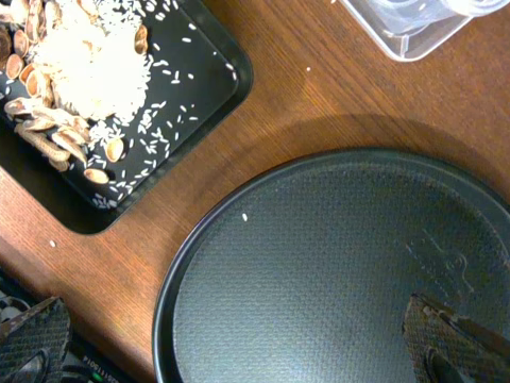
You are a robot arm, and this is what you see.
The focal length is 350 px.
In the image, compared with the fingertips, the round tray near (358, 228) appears higher.
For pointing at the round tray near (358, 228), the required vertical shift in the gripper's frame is down.
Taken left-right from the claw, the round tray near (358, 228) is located 10.7 cm to the right.
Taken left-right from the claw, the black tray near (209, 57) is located 2.5 cm to the left.
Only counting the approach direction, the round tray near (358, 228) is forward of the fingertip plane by 19.6 cm.
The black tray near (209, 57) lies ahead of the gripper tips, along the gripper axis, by 22.9 cm.
